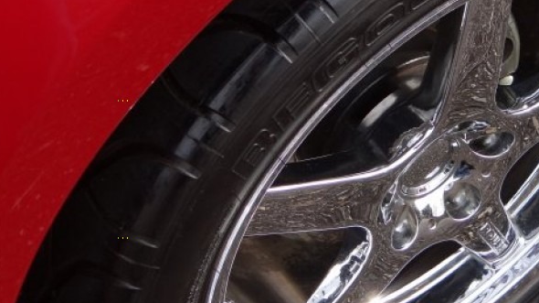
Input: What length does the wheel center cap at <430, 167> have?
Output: About 6.0 centimeters.
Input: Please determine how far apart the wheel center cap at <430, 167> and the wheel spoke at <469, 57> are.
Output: They're about 11.0 centimeters apart.
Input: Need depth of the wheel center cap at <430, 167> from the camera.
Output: Estimated at 119.3 centimeters.
